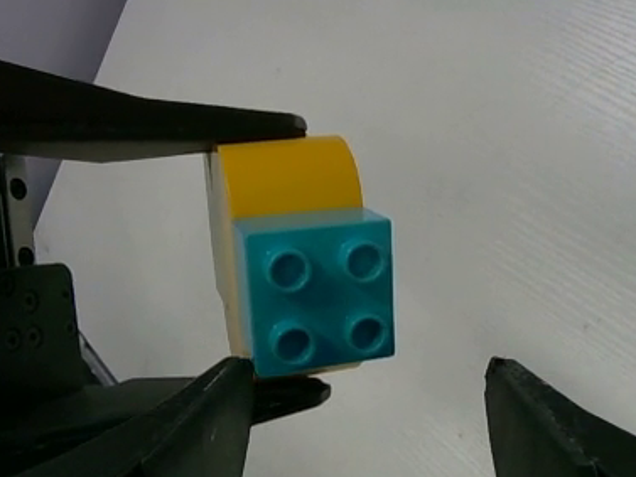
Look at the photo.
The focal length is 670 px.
Looking at this photo, is the spot at (336, 449) farther from the camera than the spot at (486, 469)? (Y/N)
Y
Looking at this photo, is the spot at (265, 476) farther from the camera than the spot at (579, 122)? (Y/N)
Y
Looking at this photo, is the spot at (247, 322) farther from the camera than the spot at (142, 221)? (Y/N)
N
what depth is the spot at (351, 248) at
137 millimeters
What's the spatial distance between the spot at (336, 449) and the spot at (351, 248)?
302 millimeters
Not the pixel distance, the real one: how far is the spot at (486, 469) from the spot at (247, 322)?
250 millimeters
How far is it from the spot at (265, 476) over to the spot at (579, 122)?
299 millimeters
